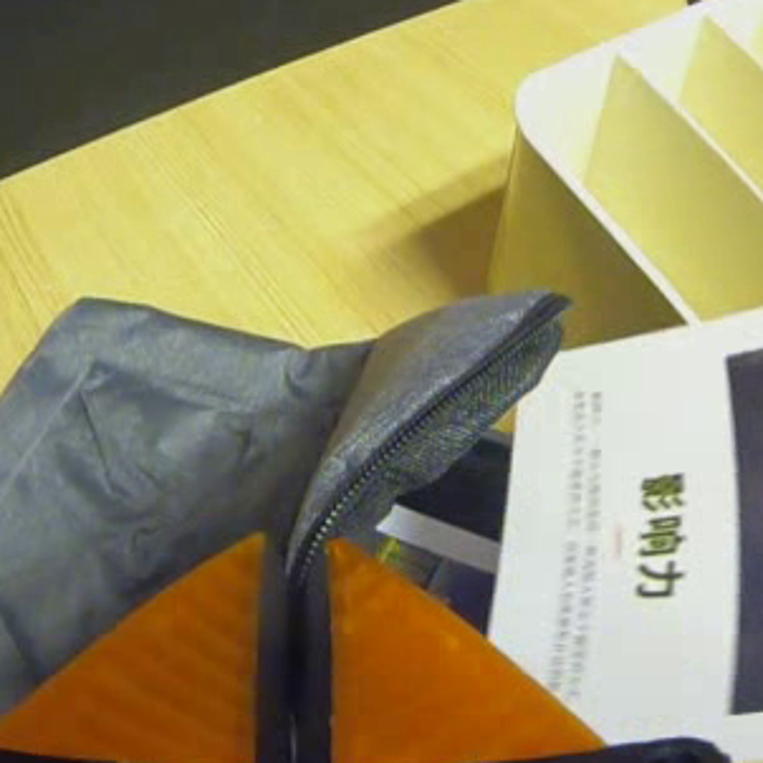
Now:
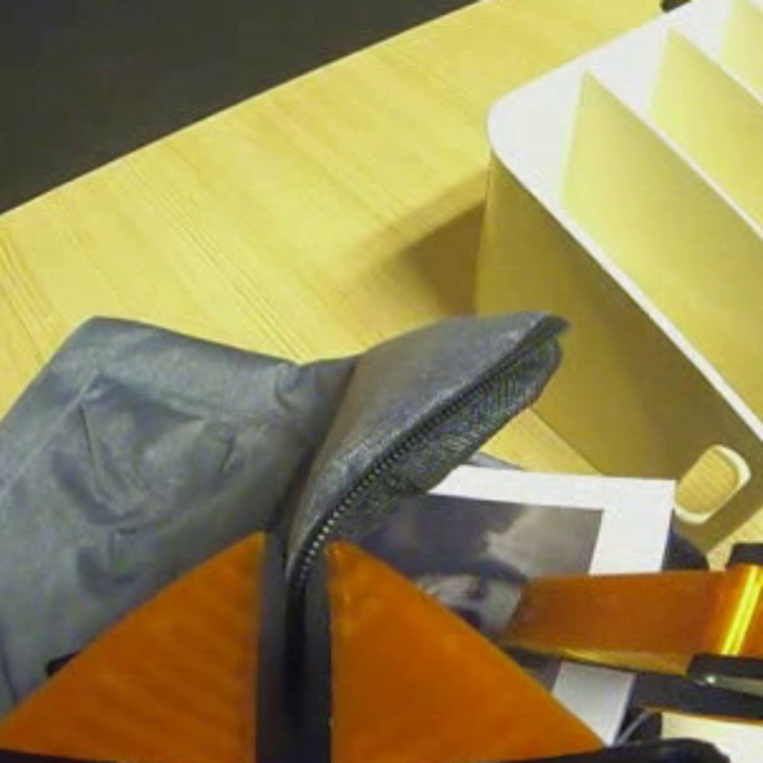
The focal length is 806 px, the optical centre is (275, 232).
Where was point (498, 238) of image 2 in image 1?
[517, 220]
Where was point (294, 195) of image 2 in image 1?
[306, 172]
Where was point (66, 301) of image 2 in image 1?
[68, 270]
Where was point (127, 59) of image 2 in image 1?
[142, 25]
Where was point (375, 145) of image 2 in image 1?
[391, 125]
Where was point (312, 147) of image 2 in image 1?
[326, 124]
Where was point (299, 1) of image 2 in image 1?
out of view
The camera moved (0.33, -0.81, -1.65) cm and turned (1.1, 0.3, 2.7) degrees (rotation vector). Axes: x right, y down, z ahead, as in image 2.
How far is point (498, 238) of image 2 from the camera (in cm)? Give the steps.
In image 1: (517, 220)
Lens distortion: too large to triangulate
Depth by eye: about 43.3 cm
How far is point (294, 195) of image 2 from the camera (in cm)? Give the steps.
In image 1: (306, 172)
Lens distortion: too large to triangulate
Depth by eye: about 63.4 cm
